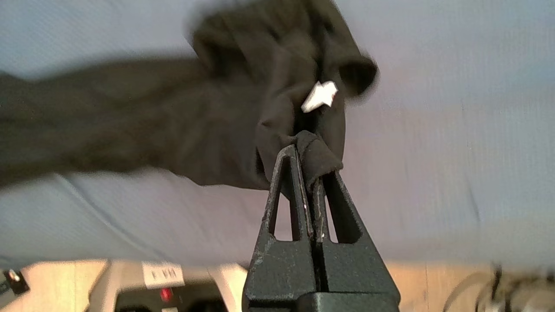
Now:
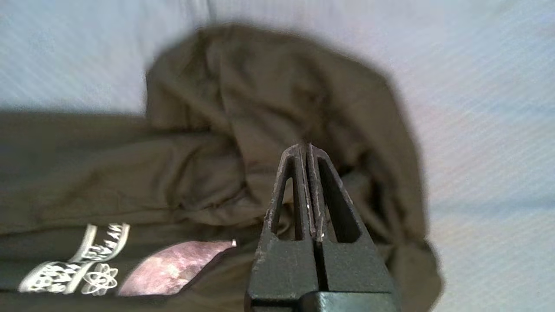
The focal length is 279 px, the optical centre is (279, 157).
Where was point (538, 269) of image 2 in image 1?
[474, 156]
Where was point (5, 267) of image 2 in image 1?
[130, 147]
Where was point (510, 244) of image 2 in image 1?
[451, 139]
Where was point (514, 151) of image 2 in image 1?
[449, 75]
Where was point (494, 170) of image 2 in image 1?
[435, 88]
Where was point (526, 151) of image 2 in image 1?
[458, 75]
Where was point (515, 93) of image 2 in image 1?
[447, 37]
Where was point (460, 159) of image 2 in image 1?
[409, 82]
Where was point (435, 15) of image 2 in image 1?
out of view
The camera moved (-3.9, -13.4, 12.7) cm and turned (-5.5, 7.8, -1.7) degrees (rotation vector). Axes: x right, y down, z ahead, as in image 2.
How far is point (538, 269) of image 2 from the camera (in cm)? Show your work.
Match in image 1: (474, 156)
Lens distortion: small
Corrected for the turn = (474, 156) rotated by (5.5, -7.8, 1.7) degrees = (423, 135)
Parallax in y = 135 - 269 = -134 px
Pixels from centre = 135 - 157 = -22 px
Depth = (focal length * move down - pixels from centre * move ahead) / parallax = (279 * (-13.4) - (-22) * 12.7) / (-134) = (-3738.6 - (-279.4)) / (-134) = -3459.2 / (-134) = 25.8 cm
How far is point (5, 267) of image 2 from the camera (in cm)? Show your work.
Match in image 1: (130, 147)
Lens distortion: small
Corrected for the turn = (130, 147) rotated by (5.5, -7.8, 1.7) degrees = (76, 112)
Parallax in y = 112 - 267 = -155 px
Pixels from centre = 112 - 157 = -45 px
Depth = (focal length * move down - pixels from centre * move ahead) / parallax = (279 * (-13.4) - (-45) * 12.7) / (-155) = (-3738.6 - (-571.5)) / (-155) = -3167.1 / (-155) = 20.4 cm
